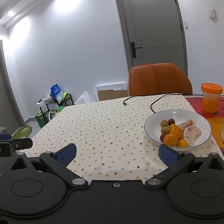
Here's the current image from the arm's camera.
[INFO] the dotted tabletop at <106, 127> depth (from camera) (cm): 47
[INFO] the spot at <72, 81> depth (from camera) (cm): 199
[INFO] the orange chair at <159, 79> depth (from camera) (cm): 82
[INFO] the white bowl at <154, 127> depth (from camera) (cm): 39
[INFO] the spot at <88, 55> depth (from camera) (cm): 177
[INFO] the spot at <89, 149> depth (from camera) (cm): 38
